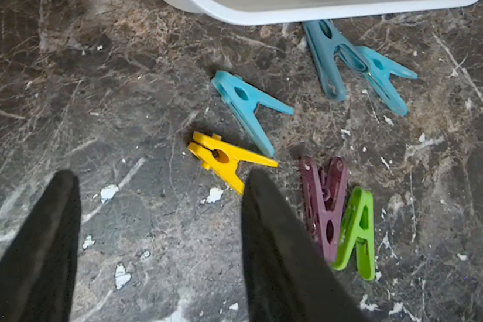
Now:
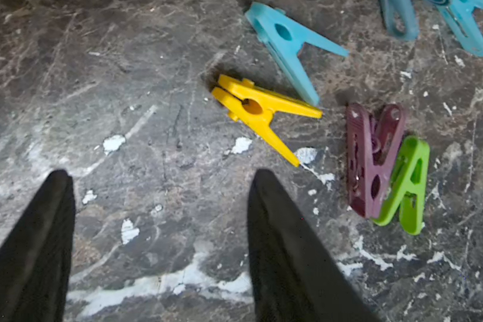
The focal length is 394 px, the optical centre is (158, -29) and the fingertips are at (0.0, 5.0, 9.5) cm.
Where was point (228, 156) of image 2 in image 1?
[204, 205]
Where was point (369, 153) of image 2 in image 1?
[321, 199]
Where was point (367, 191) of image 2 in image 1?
[324, 236]
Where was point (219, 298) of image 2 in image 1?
out of view
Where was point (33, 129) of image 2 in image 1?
[44, 178]
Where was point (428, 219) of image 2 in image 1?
[383, 268]
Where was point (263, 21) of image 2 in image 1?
[225, 85]
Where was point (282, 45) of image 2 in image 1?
[241, 105]
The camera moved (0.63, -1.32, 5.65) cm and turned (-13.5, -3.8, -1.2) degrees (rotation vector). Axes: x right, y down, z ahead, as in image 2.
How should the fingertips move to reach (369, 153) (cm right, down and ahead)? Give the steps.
In image 1: (321, 199)
Lens distortion: small, but non-square pixels can throw off triangulation
Estimated depth: about 19.9 cm
Right of the camera: about 10.7 cm
Down from the camera: about 8.6 cm
From the fingertips = (right, down, depth) - fingertips = (10.7, 8.6, 19.9) - (0.0, 5.0, 9.5) = (10.7, 3.6, 10.4) cm
Between the fingers? no
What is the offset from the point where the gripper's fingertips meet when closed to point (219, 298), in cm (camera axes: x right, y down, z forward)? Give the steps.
In image 1: out of view, so can't triangulate
Estimated depth: about 19.2 cm
Right of the camera: about 3.0 cm
Down from the camera: about 14.9 cm
From the fingertips = (right, down, depth) - fingertips = (3.0, 14.9, 19.2) - (0.0, 5.0, 9.5) = (3.0, 9.9, 9.7) cm
Between the fingers? no
